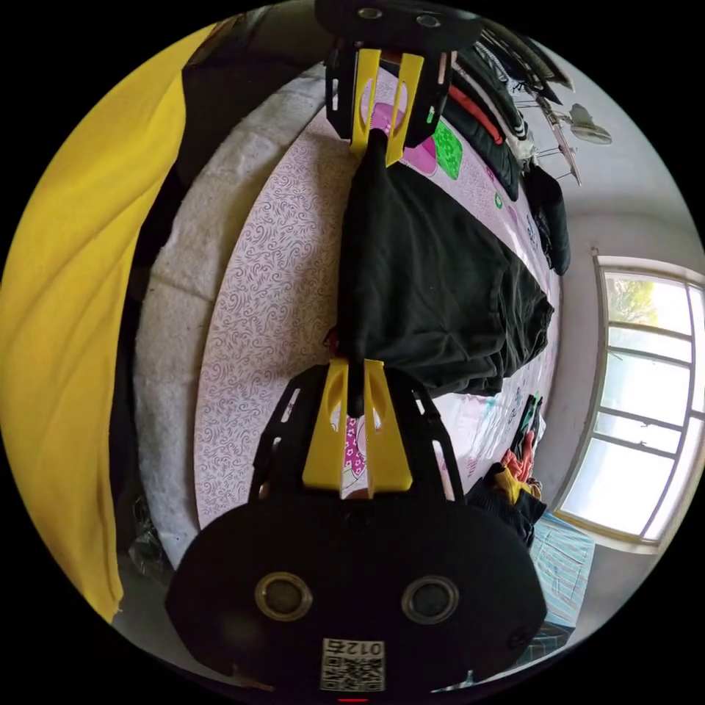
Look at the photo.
What depth does the camera see point (202, 368) at? 12.2 cm
What depth does the camera see point (269, 385) at? 15.2 cm
What depth does the camera see point (199, 443) at? 12.4 cm
What depth does the camera see point (209, 313) at? 12.1 cm
What depth does the camera see point (428, 264) at? 20.8 cm
What depth does the camera see point (504, 287) at? 34.3 cm
depth of point (430, 329) 21.5 cm
